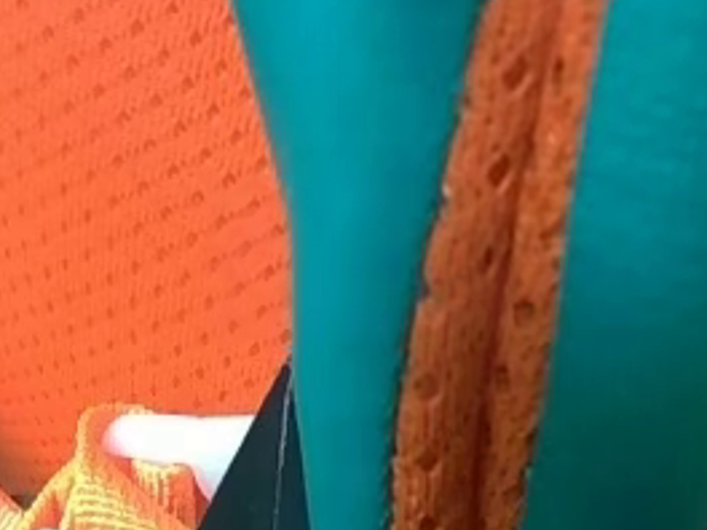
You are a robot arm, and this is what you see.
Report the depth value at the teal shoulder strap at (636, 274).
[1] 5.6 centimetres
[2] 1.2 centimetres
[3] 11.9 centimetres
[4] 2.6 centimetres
1

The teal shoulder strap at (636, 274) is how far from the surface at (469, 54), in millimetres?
14 millimetres

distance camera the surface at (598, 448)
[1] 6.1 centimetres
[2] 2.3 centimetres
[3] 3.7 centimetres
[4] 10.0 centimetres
1

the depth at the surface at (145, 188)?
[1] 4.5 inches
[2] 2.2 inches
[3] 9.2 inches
1

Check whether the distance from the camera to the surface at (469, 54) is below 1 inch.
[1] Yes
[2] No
2

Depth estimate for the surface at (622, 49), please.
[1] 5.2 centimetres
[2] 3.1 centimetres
1

